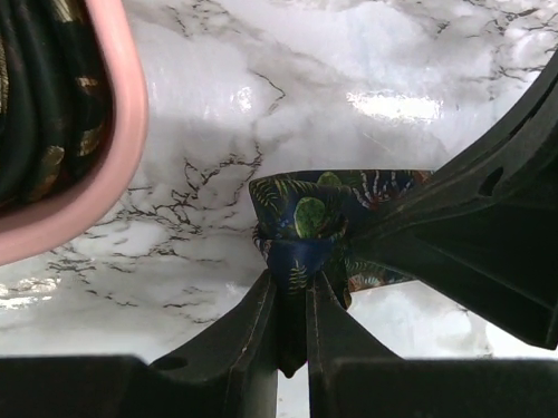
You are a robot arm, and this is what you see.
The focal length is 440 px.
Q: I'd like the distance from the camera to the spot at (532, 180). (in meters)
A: Close to 0.094 meters.
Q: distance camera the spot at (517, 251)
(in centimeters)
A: 12.6 centimeters from the camera.
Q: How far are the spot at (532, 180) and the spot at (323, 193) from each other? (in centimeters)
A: ~5.8 centimeters
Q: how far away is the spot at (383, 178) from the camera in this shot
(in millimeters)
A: About 181 millimeters from the camera.
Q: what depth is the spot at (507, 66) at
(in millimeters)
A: Approximately 212 millimeters.
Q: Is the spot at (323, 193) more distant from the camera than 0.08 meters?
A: Yes
